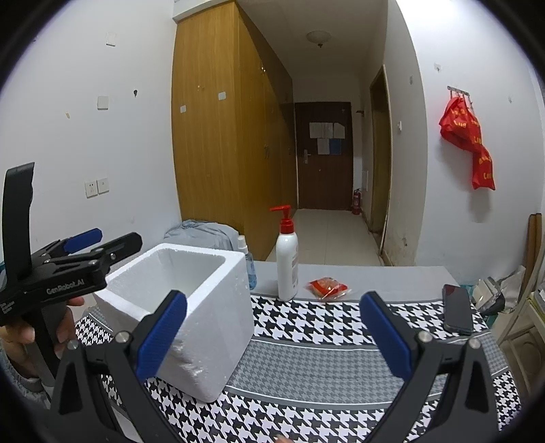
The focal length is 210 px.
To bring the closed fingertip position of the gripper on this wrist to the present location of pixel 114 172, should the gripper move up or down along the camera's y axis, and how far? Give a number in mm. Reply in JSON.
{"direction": "up", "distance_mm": 410}

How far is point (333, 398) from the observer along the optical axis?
212mm

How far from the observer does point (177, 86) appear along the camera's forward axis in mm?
1288

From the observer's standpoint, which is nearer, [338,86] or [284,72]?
[284,72]

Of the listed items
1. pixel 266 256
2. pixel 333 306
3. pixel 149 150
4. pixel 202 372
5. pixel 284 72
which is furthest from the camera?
pixel 284 72

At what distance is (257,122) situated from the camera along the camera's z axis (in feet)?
5.64

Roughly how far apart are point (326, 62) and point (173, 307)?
3688 millimetres

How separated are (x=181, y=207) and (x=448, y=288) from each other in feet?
6.00

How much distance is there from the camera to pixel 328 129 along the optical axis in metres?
3.39

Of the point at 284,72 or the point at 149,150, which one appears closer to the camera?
the point at 149,150

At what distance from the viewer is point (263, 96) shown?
180.9cm

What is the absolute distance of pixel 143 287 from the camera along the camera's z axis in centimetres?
29.2

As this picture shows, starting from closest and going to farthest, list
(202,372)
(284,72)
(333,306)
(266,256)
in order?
(202,372) → (333,306) → (266,256) → (284,72)

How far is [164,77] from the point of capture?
3.888ft

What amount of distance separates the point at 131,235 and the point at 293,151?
11.997 ft

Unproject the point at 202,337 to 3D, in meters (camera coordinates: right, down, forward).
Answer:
(-0.076, 0.115, 0.197)

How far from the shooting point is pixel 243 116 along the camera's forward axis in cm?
141.5

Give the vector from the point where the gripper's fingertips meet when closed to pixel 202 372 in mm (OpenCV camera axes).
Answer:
(-82, 125, 61)

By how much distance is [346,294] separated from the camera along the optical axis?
0.44 metres

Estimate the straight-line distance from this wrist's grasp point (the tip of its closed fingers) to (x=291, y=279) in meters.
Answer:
0.30

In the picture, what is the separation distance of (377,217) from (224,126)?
225.7 cm

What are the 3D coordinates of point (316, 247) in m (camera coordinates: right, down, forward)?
(0.514, 0.181, 2.445)

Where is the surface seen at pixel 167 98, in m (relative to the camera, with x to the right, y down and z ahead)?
(-0.868, -1.099, 1.301)

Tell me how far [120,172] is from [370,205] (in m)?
2.96

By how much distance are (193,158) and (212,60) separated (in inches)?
33.02

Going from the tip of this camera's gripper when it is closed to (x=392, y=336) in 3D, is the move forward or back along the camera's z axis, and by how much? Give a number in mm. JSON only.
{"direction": "back", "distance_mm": 58}
